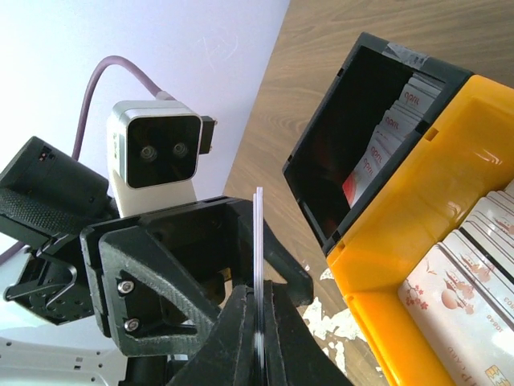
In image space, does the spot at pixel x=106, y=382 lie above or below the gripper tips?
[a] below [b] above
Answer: a
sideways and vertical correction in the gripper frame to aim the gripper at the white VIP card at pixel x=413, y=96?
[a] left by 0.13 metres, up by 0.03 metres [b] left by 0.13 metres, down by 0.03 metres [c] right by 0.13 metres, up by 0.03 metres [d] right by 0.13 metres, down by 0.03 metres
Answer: c
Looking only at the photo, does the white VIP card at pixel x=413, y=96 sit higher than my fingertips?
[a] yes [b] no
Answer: a
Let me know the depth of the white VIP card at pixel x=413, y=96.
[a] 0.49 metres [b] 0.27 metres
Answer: b
